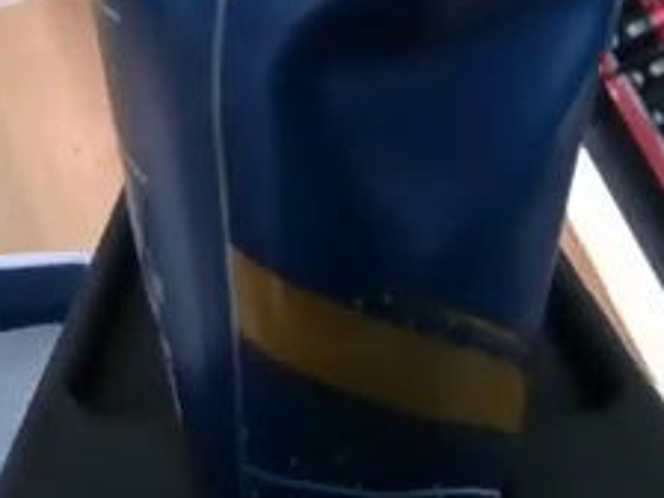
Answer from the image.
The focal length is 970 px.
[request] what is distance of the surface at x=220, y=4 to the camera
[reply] about 4.9 centimeters
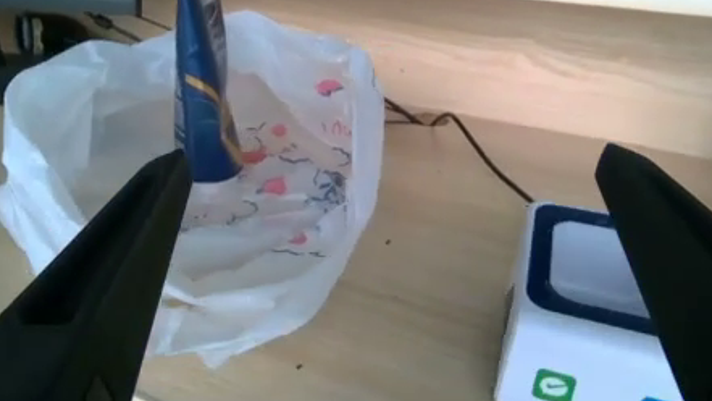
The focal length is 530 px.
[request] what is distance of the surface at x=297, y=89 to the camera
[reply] about 50.2 centimeters
